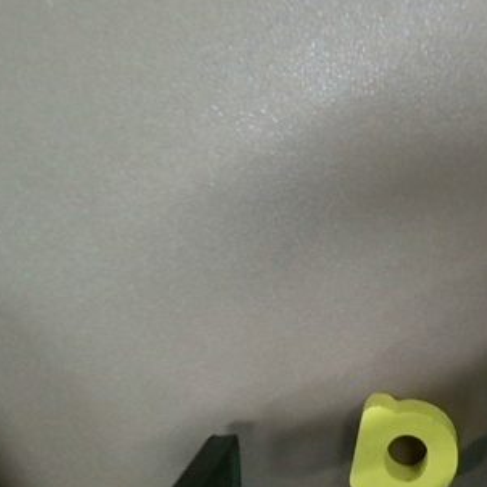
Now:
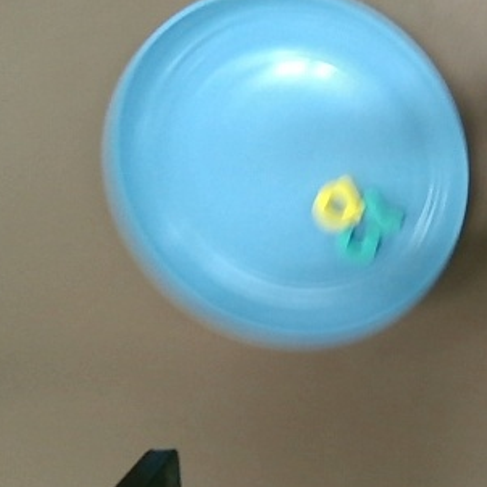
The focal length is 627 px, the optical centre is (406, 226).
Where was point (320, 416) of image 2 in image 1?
out of view
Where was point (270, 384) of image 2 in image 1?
out of view
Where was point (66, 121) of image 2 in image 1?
out of view
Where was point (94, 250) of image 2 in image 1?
out of view
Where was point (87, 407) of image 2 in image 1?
out of view
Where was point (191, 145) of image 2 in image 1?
out of view
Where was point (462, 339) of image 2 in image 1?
out of view
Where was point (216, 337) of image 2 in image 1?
out of view
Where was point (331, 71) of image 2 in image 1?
out of view
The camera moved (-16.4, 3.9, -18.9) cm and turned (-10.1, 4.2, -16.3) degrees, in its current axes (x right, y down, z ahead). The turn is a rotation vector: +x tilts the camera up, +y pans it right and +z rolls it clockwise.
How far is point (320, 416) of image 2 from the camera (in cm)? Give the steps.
In image 1: out of view, so can't triangulate
Depth: about 40.8 cm
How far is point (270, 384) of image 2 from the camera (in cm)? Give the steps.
In image 1: out of view, so can't triangulate
Depth: about 40.3 cm
